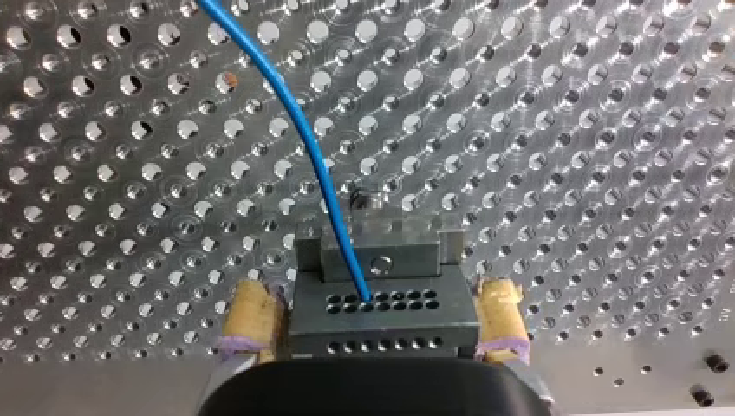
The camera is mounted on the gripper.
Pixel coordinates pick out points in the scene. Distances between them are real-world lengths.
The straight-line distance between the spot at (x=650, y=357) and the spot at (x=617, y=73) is 7 inches.
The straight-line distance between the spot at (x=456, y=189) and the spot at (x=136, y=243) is 6 inches.
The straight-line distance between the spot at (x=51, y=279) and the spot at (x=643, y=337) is 13 inches.
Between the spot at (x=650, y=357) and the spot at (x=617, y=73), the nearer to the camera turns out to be the spot at (x=617, y=73).
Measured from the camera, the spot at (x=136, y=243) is 10 inches away.
